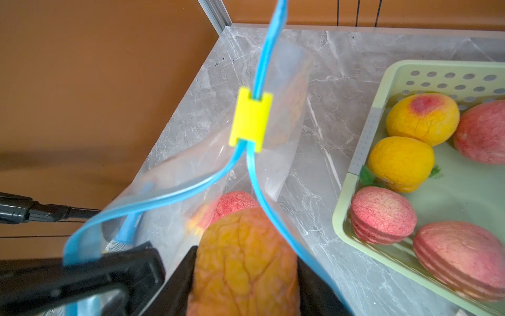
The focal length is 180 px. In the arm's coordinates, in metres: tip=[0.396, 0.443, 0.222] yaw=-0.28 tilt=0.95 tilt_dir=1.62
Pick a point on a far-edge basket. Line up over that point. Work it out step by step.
Far-edge basket: at (355, 169)
Where the gripper would land: (248, 255)
Gap right in the image ~ 0.076 m
Gap up in the image ~ 0.073 m
Image right, in the arm's axes = (cos(yaw), sin(yaw)) = (cos(-0.28), sin(-0.28)) = (0.961, -0.276)
Image up, in the arm's axes = (-sin(yaw), cos(yaw)) = (0.276, 0.961)
Move = gap right * image right + gap up * image up = 0.076 * (0.961, -0.276) + 0.073 * (0.276, 0.961) = (0.093, 0.049) m
New position = tip + move = (0.396, 0.443) + (0.093, 0.049) = (0.489, 0.492) m
Length of the move = sqrt(0.093**2 + 0.049**2) = 0.105 m
Lined up before the move (within 0.02 m)? 0.105 >= 0.02, so no
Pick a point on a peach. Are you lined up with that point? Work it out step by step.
Peach: at (246, 246)
Where the gripper would land: (248, 255)
Gap right in the image ~ 0.009 m
Gap up in the image ~ 0.005 m
Image right, in the arm's axes = (cos(yaw), sin(yaw)) = (cos(-0.28), sin(-0.28)) = (0.961, -0.276)
Image up, in the arm's axes = (-sin(yaw), cos(yaw)) = (0.276, 0.961)
Move = gap right * image right + gap up * image up = 0.009 * (0.961, -0.276) + 0.005 * (0.276, 0.961) = (0.010, 0.002) m
New position = tip + move = (0.396, 0.443) + (0.010, 0.002) = (0.406, 0.445) m
Length of the move = sqrt(0.010**2 + 0.002**2) = 0.010 m
Lined up (within 0.02 m)? 0.010 < 0.02, so yes
